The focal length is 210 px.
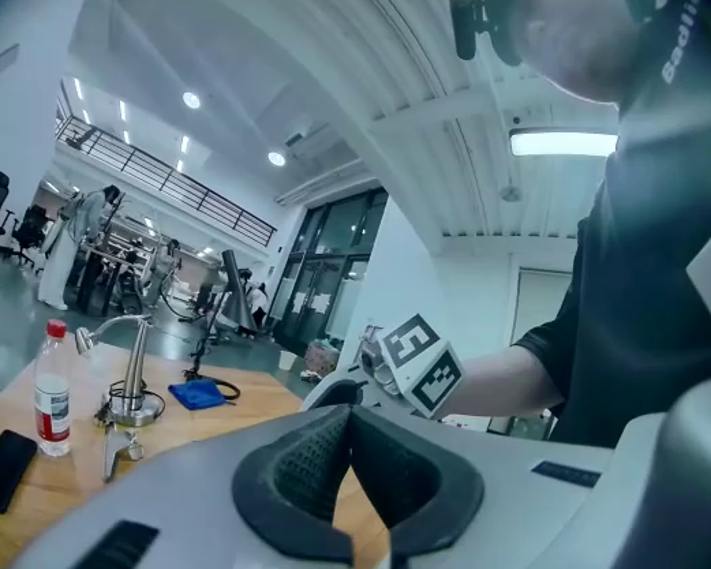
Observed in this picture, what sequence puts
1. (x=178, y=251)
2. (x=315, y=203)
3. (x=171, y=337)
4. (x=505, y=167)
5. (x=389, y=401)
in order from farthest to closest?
(x=315, y=203) → (x=178, y=251) → (x=171, y=337) → (x=505, y=167) → (x=389, y=401)

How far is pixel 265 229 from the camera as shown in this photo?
602.7 cm

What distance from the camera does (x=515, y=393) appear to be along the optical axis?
0.699 ft

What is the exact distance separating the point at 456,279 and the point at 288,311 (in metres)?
3.985

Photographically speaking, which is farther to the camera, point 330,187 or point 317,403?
point 330,187

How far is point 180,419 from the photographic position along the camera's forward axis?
0.371 metres

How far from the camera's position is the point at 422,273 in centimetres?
300.6

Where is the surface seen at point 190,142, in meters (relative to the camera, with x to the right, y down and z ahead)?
(-4.168, -3.800, 3.933)

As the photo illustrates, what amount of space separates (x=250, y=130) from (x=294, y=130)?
1.100m

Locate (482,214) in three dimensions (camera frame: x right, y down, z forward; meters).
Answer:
(1.514, -0.860, 2.235)

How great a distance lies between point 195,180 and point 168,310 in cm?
342.2

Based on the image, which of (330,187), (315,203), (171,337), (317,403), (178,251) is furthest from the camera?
(315,203)

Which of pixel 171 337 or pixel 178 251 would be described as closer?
pixel 171 337

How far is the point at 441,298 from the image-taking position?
271.4cm

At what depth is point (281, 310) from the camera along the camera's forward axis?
5.274 metres

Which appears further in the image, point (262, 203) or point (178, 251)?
point (262, 203)

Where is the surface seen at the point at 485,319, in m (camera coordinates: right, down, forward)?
(1.613, 0.412, 2.303)

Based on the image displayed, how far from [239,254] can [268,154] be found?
2.866m

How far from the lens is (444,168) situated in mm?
1857

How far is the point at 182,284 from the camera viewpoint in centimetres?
418.8

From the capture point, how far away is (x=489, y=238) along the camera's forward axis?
2544 millimetres

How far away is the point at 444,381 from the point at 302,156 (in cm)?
562.4

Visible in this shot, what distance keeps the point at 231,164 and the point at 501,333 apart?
7.142 meters
